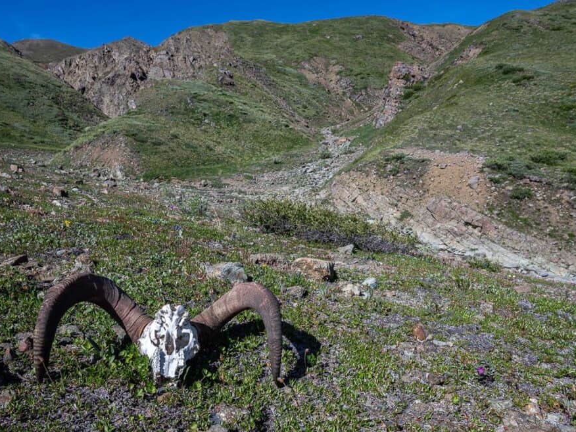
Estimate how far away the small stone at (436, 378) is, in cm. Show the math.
Opposite edges: (424, 377), (445, 380)
Physical span ≈ 30.9 cm
Span in the image = sqrt((445 - 424)^2 + (380 - 377)^2) = 21 px
Focal length ≈ 360 px
Distance from the camera = focal length * physical span / span in the image = 360 * 30.9 / 21 = 529.7 cm
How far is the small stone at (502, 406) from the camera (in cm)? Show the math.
Opposite edges: (489, 405), (512, 405)
Physical span ≈ 30.6 cm
Span in the image = 512 - 489 = 23 px
Distance from the camera = focal length * physical span / span in the image = 360 * 30.6 / 23 = 479.0 cm
